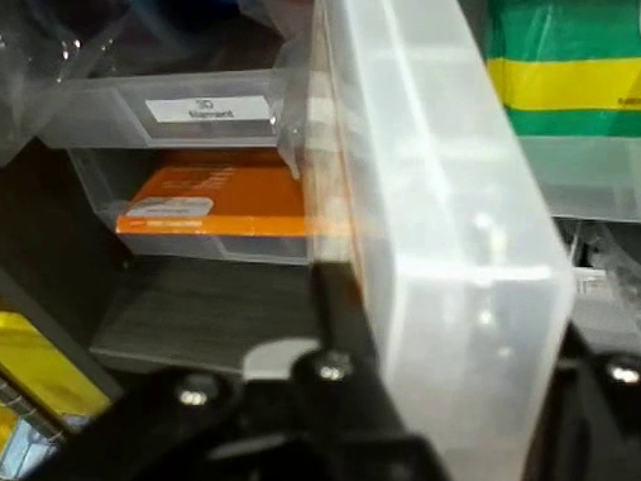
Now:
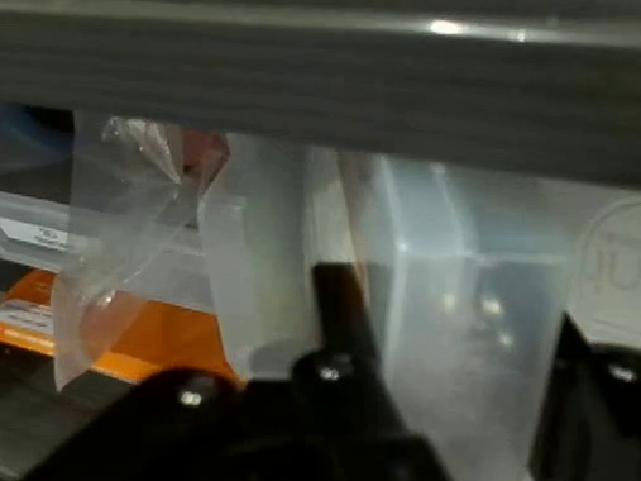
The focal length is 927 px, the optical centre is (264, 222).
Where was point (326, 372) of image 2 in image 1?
on the gripper
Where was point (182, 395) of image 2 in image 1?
on the gripper
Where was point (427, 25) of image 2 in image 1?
out of view
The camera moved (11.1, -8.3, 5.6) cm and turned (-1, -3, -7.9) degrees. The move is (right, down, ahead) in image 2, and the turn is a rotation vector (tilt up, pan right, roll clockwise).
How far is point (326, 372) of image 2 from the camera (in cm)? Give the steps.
Same point in image 1: it moves with the camera, so can't triangulate
Depth ≈ 12.5 cm
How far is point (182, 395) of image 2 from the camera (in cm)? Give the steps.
Same point in image 1: it moves with the camera, so can't triangulate
Depth ≈ 11.5 cm
